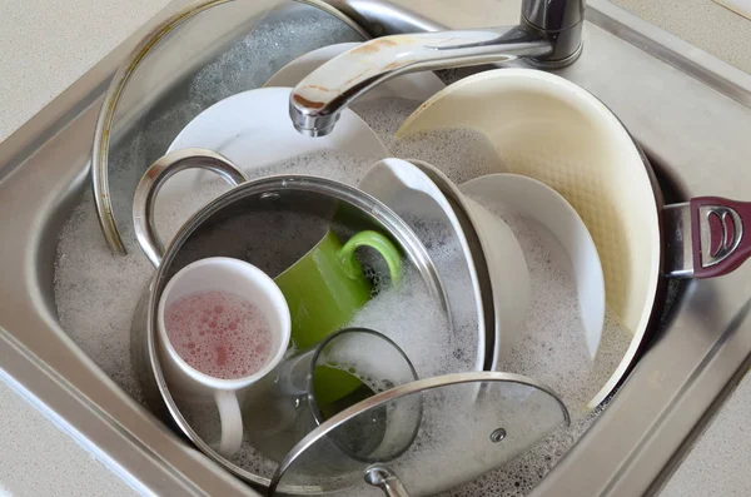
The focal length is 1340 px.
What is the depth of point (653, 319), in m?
0.950
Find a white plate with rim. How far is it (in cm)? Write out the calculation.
Position in the image: (259, 138)
Edges: (167, 150), (364, 123)
Apparent span = sqrt((364 - 167)^2 + (150 - 123)^2) = 199 px
Physical span ≈ 15.4 cm
Distance from the camera = focal length * physical span / apparent span = 1340 * 15.4 / 199 = 103.7 cm
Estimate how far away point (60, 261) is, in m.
0.985
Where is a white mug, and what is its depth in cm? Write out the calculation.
Position in the image: (210, 384)
Edges: (218, 450), (230, 259)
Apparent span = sqrt((230 - 218)^2 + (450 - 259)^2) = 191 px
Physical span ≈ 13.0 cm
Distance from the camera = focal length * physical span / apparent span = 1340 * 13.0 / 191 = 91.2 cm
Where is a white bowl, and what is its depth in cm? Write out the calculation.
Position in the image: (426, 207)
Edges: (388, 159), (481, 369)
Apparent span = sqrt((481 - 388)^2 + (369 - 159)^2) = 230 px
Physical span ≈ 16.8 cm
Distance from the camera = focal length * physical span / apparent span = 1340 * 16.8 / 230 = 97.9 cm
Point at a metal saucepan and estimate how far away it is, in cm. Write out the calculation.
Position in the image: (237, 242)
Edges: (132, 332), (349, 187)
Apparent span = sqrt((349 - 132)^2 + (332 - 187)^2) = 261 px
Physical span ≈ 18.5 cm
Distance from the camera = focal length * physical span / apparent span = 1340 * 18.5 / 261 = 95.0 cm
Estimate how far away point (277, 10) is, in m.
1.087
